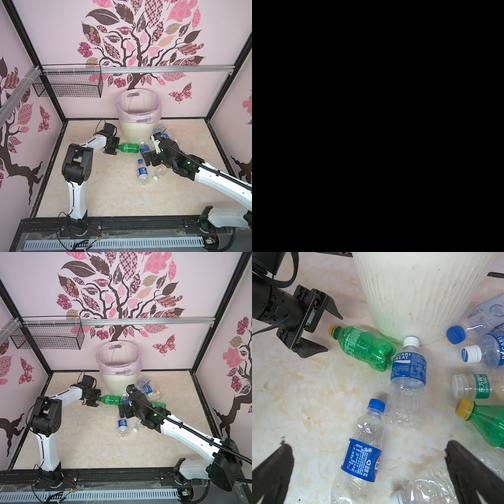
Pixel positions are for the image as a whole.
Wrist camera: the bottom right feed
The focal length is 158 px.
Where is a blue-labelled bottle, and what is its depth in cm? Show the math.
Location: (361, 460)
Edges: (346, 451), (380, 458)
Span in the image = sqrt((380 - 346)^2 + (458 - 451)^2) = 35 px
Real span ≈ 5.3 cm
Distance = focal length * real span / span in the image = 158 * 5.3 / 35 = 23.9 cm
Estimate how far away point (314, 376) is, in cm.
36.6
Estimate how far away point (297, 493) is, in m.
0.28
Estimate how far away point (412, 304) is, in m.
0.24
